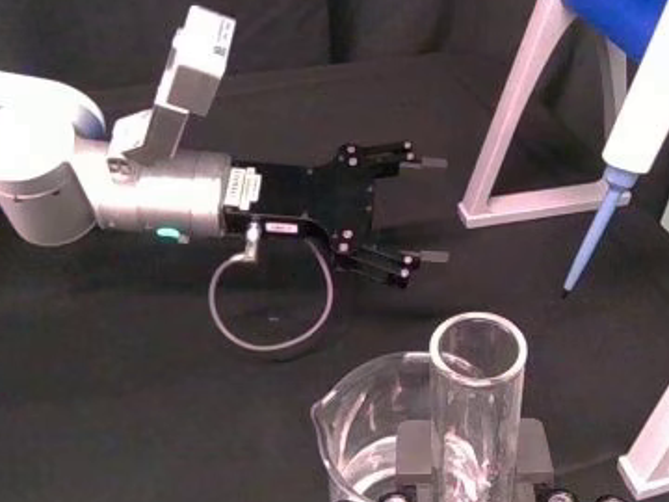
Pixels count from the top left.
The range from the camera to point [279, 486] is 46 cm.
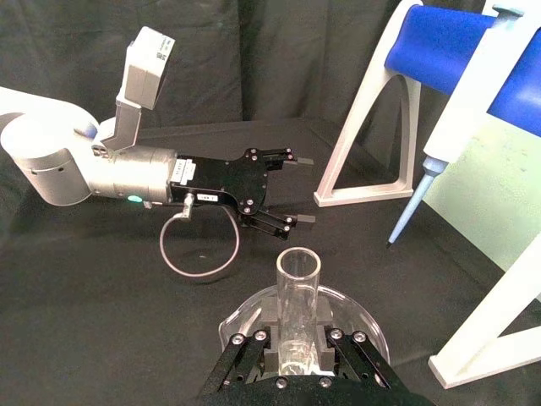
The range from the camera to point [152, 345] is 31 cm.
